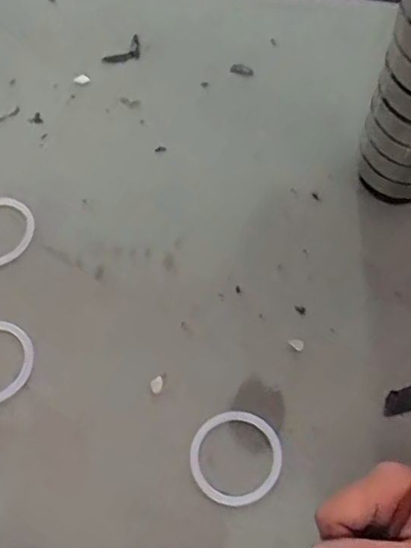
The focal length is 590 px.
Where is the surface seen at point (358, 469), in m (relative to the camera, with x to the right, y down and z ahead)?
(0.093, 0.120, 0.349)

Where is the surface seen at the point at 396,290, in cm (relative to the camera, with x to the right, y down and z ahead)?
(13.4, 1.1, 39.9)

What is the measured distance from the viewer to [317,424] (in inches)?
14.29

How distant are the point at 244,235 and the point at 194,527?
19.6 cm

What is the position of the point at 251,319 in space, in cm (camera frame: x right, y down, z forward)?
(3.2, 3.1, 39.7)

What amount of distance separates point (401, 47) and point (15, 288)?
0.29m

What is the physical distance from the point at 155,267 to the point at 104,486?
14.8 centimetres

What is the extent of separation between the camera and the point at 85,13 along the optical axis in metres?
0.52

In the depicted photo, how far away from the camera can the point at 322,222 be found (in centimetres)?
42.4

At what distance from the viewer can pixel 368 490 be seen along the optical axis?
277 mm

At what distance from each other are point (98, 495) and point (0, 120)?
29.7cm

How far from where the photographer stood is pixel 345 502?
10.91 inches

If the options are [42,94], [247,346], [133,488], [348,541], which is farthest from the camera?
[42,94]

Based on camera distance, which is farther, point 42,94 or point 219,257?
point 42,94

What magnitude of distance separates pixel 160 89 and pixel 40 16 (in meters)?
0.13

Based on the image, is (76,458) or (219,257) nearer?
(76,458)

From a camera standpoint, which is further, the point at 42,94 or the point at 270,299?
the point at 42,94

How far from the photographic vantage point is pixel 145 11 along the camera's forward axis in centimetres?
50.9

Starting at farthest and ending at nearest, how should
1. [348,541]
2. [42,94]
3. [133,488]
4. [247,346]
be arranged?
1. [42,94]
2. [247,346]
3. [133,488]
4. [348,541]

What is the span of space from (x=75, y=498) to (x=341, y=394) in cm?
17.3

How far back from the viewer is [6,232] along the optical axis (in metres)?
0.43

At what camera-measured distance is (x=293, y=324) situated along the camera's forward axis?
392mm

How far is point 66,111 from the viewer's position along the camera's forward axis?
1.576 ft
